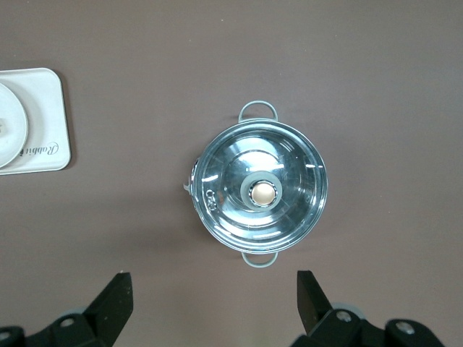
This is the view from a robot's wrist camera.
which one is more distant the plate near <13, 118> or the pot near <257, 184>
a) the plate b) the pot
a
